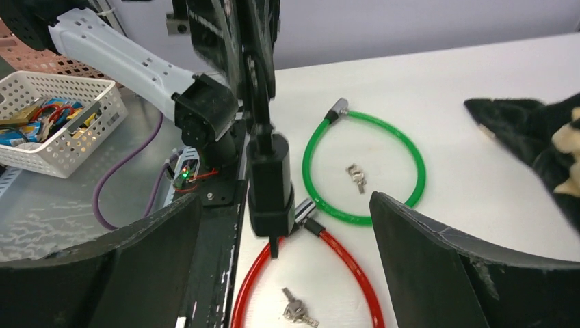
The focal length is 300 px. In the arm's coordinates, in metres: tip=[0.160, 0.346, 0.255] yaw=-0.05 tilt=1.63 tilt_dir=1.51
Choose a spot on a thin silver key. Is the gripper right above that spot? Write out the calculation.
Thin silver key: pixel (295, 311)
Going straight down, the gripper lands at: (290, 223)
Gap right in the image: about -0.021 m
Gap up in the image: about 0.015 m, ignoring height (the point only appears below the landing spot because of the viewpoint)
Image right, in the arm's axes = (cos(yaw), sin(yaw)) = (cos(-0.05), sin(-0.05)) = (0.999, -0.050)
Image up, in the arm's axes = (-sin(yaw), cos(yaw)) = (0.050, 0.999)
Move = gap right * image right + gap up * image up = -0.021 * (0.999, -0.050) + 0.015 * (0.050, 0.999) = (-0.020, 0.016) m
Goal = tip + move = (0.160, 0.346) + (-0.020, 0.016) = (0.140, 0.362) m
Distance to move = sqrt((-0.020)^2 + 0.016^2) = 0.026 m
Lined up (within 0.02 m)? 0.026 >= 0.02, so no
